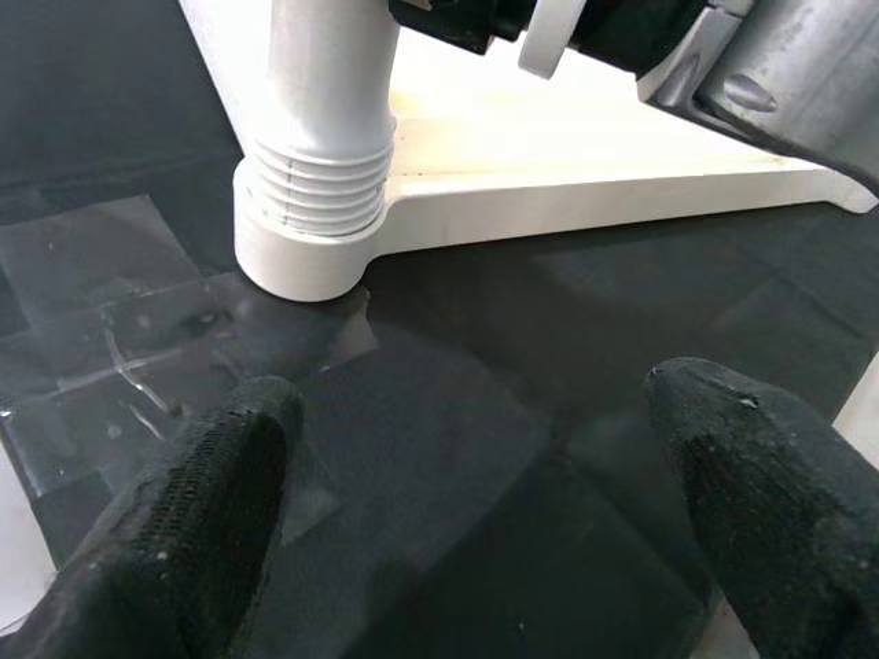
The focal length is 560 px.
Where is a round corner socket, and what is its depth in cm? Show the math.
Location: (300, 267)
Opposite edges: (235, 218), (365, 267)
Apparent span = sqrt((365 - 235)^2 + (267 - 218)^2) = 139 px
Real span ≈ 4.7 cm
Depth = focal length * real span / apparent span = 560 * 4.7 / 139 = 18.9 cm
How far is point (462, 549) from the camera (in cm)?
16.5
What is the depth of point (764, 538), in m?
0.069
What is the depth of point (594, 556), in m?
0.178
